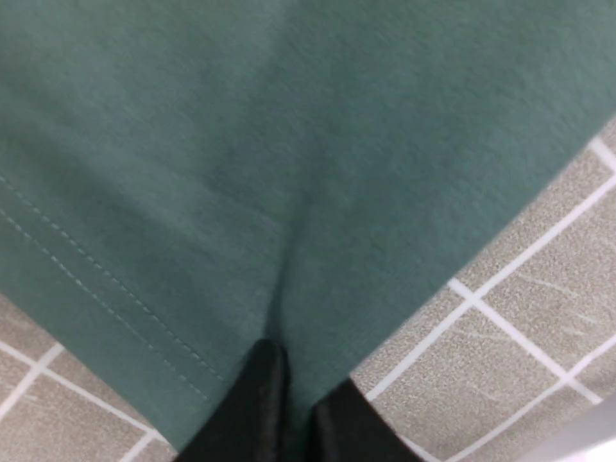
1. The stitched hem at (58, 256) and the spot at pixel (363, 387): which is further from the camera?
In terms of distance to the camera, between the stitched hem at (58, 256) and the spot at pixel (363, 387) the larger belongs to the spot at pixel (363, 387).
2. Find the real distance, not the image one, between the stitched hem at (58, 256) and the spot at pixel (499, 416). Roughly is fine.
As the crow flies, the stitched hem at (58, 256) to the spot at pixel (499, 416) is 6 inches.
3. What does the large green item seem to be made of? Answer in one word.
Fabric
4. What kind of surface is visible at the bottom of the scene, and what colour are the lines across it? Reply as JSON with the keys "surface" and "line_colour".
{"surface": "tiled", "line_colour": "white"}
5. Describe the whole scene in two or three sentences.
A piece of dark green cloth fills most of the view, with a double row of stitching near its lower left edge. Dark, blurry gripper tips are at the bottom of the picture, against the cloth. Behind it is a grey-brown surface crossed by pale lines in a grid, and a blurry whitish shape is in the bottom right corner.
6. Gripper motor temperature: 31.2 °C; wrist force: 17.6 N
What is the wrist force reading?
The wrist force reading is 17.6 N.
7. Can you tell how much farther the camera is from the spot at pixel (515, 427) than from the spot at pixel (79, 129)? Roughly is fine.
The camera's distance to the spot at pixel (515, 427) is greater than its distance to the spot at pixel (79, 129) by 3 inches.
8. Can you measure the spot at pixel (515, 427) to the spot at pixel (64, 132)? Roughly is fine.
A straight line from the spot at pixel (515, 427) to the spot at pixel (64, 132) would be 7 inches long.
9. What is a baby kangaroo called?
A joey
